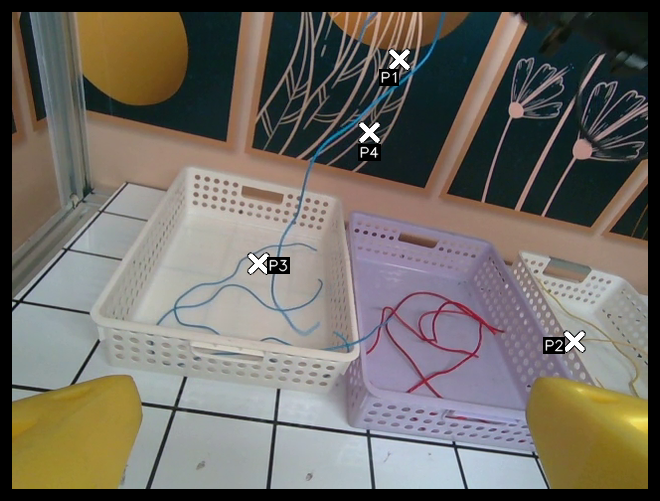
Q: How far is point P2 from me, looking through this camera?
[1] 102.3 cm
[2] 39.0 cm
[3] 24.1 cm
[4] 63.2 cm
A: 4
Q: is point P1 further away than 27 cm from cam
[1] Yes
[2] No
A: 1
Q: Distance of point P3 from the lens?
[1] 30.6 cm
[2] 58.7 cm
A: 2
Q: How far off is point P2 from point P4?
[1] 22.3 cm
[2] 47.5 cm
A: 2
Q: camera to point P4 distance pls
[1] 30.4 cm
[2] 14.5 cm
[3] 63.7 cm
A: 3
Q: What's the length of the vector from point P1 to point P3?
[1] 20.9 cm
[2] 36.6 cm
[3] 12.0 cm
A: 2
